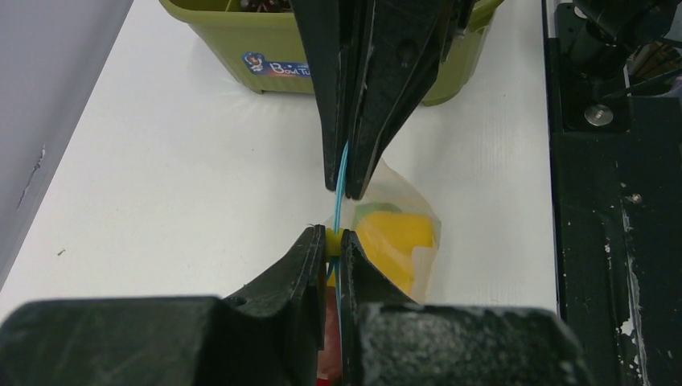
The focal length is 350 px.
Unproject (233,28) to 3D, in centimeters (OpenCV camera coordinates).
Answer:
(-11.2, -16.9, 34.7)

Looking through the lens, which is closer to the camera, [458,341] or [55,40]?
[458,341]

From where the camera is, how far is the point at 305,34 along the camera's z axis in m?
0.13

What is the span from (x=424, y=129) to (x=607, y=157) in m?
0.20

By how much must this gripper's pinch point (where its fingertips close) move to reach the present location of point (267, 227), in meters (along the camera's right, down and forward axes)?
(-0.092, 0.021, 0.282)

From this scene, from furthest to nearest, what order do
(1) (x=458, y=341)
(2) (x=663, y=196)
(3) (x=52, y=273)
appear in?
(3) (x=52, y=273)
(2) (x=663, y=196)
(1) (x=458, y=341)

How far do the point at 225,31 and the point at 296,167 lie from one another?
0.17 metres

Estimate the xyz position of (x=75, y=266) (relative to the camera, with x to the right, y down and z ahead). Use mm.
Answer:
(-362, 93, 461)

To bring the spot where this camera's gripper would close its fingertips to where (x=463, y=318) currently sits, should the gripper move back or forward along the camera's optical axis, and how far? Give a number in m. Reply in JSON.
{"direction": "back", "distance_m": 0.117}

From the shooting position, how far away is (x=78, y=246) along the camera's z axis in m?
0.47

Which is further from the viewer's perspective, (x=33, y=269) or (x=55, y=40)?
(x=55, y=40)

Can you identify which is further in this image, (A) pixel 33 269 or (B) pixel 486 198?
(A) pixel 33 269

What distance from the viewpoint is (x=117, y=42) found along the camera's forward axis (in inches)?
23.56

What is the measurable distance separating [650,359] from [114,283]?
1.936ft

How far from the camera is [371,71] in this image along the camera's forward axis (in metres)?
0.13

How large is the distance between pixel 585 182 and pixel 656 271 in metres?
0.11

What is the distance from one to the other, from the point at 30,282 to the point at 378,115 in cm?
56.5

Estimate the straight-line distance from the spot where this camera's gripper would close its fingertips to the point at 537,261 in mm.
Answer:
303

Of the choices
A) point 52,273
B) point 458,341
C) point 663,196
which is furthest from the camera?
point 52,273

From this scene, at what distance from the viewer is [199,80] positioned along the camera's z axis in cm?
53.0

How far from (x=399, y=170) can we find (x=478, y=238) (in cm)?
11.9

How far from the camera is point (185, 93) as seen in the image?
0.53 meters

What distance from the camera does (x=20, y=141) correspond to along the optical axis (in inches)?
20.13

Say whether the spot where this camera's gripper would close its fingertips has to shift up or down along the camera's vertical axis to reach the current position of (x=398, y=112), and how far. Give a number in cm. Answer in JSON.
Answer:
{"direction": "up", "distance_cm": 5.5}

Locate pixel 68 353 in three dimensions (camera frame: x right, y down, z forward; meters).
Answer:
(-0.025, 0.014, 0.031)

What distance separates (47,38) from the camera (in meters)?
0.53

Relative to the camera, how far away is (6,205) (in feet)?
1.65
